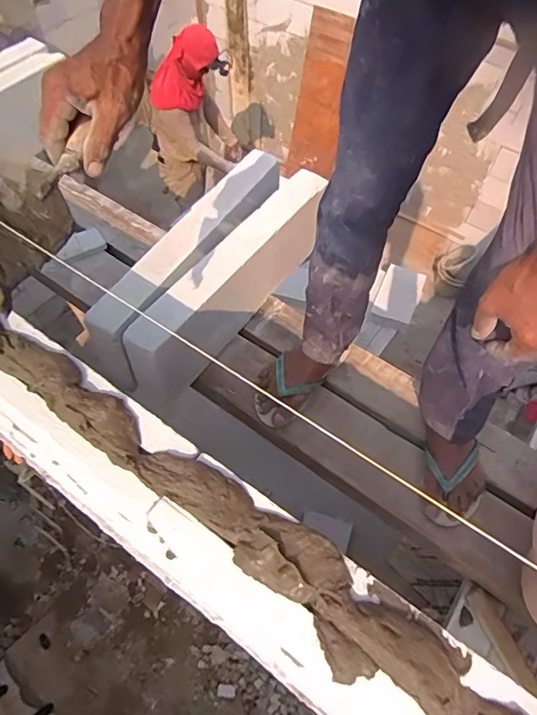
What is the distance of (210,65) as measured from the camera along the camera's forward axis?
2325 millimetres

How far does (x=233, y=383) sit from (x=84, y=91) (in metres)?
0.639

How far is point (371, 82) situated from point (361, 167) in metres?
0.090

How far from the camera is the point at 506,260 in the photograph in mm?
550

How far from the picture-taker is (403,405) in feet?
3.298

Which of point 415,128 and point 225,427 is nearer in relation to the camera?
point 415,128

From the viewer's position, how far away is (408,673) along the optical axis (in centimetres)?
34.1

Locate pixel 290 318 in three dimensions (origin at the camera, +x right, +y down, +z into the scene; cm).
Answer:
(5.0, -8.9, 112.6)

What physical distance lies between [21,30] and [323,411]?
6.859ft

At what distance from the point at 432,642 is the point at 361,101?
1.779 feet

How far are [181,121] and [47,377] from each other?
8.106 feet

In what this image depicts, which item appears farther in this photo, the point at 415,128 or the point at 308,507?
the point at 308,507

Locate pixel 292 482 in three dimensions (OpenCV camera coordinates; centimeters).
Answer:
(12.3, 63.4, 247.9)

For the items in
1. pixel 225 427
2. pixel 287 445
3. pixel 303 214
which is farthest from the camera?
pixel 225 427

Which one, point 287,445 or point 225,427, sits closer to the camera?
point 287,445

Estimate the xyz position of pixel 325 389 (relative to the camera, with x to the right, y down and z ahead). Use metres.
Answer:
(0.116, 0.065, 0.990)

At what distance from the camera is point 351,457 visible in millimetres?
938

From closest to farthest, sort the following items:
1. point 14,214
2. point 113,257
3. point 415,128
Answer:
point 14,214, point 415,128, point 113,257

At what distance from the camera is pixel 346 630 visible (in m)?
0.361

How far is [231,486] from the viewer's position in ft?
1.366

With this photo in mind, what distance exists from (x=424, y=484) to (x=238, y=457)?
5.036ft

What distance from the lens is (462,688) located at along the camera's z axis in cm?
34.5

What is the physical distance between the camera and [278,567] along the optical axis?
37.8 centimetres
